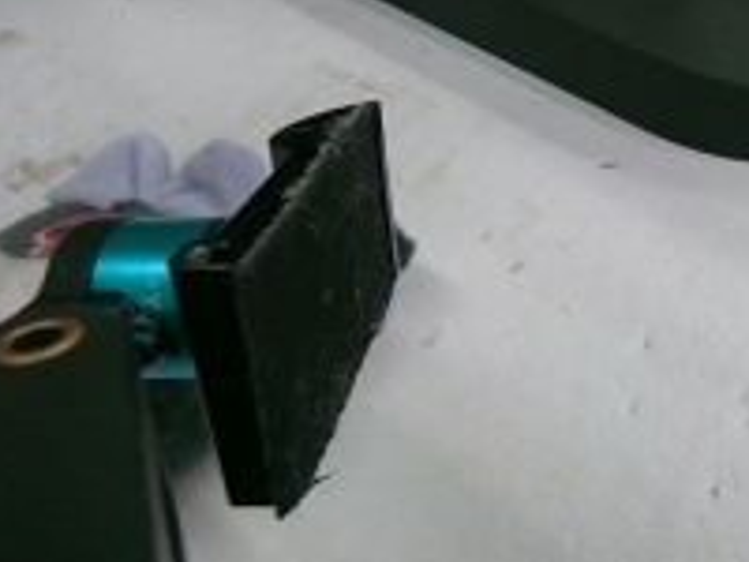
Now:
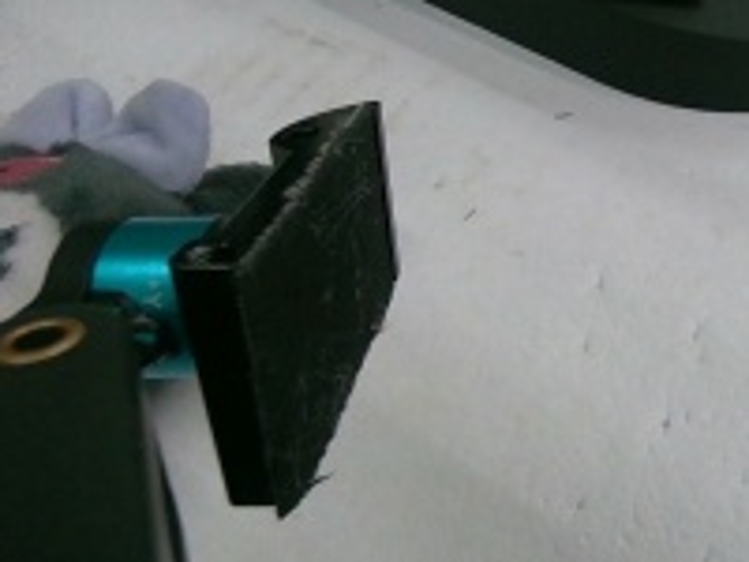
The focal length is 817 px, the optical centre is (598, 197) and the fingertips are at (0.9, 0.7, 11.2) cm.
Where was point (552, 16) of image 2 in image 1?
[598, 63]
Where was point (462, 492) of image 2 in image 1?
[509, 559]
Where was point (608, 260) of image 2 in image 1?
[656, 318]
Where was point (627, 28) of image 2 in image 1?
[671, 72]
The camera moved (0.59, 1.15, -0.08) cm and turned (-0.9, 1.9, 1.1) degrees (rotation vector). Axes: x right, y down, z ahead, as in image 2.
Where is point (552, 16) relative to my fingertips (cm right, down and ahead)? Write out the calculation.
Same point in image 1: (598, 63)
Lens distortion: small
Without the rotation = (598, 63) rotated by (0.9, -1.9, -1.1) degrees = (568, 50)
Disparity in y = 50 - 16 = 34 px
Pixels from centre = 50 - 197 = -147 px
Depth = (focal length * move down - pixels from centre * move ahead) / disparity = (817 * 1.15 - (-147) * (-0.08)) / 34 = (939.55 - 11.76) / 34 = 927.79 / 34 = 27.3 cm
Right of the camera = (x - centre x) * depth / focal length = (552 - 598) * 27.3 / 817 = -1.5 cm
Down from the camera = (y - centre y) * depth / focal length = (16 - 197) * 27.3 / 817 = -6.0 cm
From the fingertips = (right, down, depth) - fingertips = (-1.5, -6.0, 27.3) - (0.9, 0.7, 11.2) = (-2.4, -6.7, 16.1) cm
Between the fingers? no
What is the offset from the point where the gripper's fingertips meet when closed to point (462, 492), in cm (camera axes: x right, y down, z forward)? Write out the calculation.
Same point in image 1: (509, 559)
Lens distortion: small
Without the rotation = (509, 559) rotated by (0.9, -1.9, -1.1) degrees = (489, 547)
Disparity in y = 547 - 492 = 55 px
Pixels from centre = 547 - 197 = 350 px
Depth = (focal length * move down - pixels from centre * move ahead) / disparity = (817 * 1.15 - 350 * (-0.08)) / 55 = (939.55 - (-28)) / 55 = 967.55 / 55 = 17.6 cm
Right of the camera = (x - centre x) * depth / focal length = (462 - 598) * 17.6 / 817 = -2.9 cm
Down from the camera = (y - centre y) * depth / focal length = (492 - 197) * 17.6 / 817 = 6.4 cm
From the fingertips = (right, down, depth) - fingertips = (-2.9, 6.4, 17.6) - (0.9, 0.7, 11.2) = (-3.8, 5.7, 6.4) cm
Between the fingers? no
